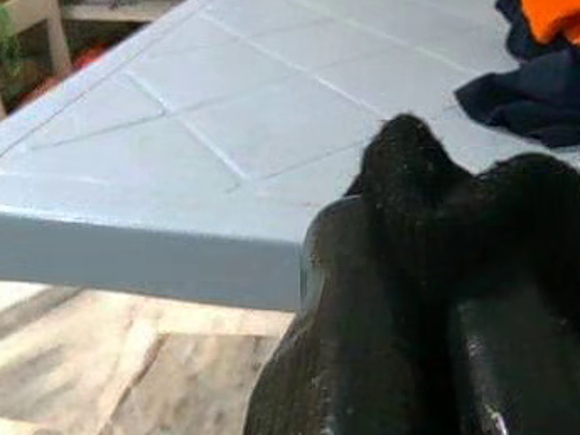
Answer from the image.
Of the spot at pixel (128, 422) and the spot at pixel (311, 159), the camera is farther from the spot at pixel (128, 422).
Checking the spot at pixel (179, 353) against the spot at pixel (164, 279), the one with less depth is the spot at pixel (164, 279).
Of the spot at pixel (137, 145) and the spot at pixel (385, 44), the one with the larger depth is the spot at pixel (385, 44).
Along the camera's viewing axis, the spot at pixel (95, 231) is 34.3 cm out.
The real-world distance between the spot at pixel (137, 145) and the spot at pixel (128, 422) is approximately 90.9 cm.
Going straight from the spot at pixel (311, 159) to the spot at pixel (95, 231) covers 12.2 cm.
